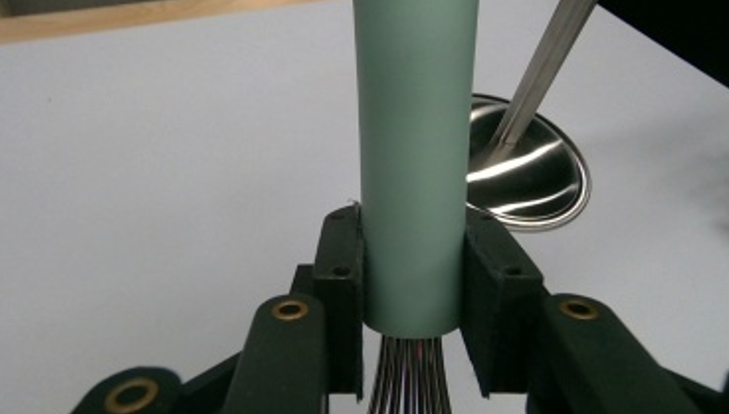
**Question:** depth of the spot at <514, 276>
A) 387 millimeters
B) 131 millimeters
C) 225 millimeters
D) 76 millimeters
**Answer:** D)

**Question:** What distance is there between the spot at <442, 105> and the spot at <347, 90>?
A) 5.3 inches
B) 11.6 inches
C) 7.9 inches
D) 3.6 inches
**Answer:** B)

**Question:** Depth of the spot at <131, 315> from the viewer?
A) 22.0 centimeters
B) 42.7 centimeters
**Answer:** A)

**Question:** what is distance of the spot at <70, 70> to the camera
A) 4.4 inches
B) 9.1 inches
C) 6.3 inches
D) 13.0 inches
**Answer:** D)

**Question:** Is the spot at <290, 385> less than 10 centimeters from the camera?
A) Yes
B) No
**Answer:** A)

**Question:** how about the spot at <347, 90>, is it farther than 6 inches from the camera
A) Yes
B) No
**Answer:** A)

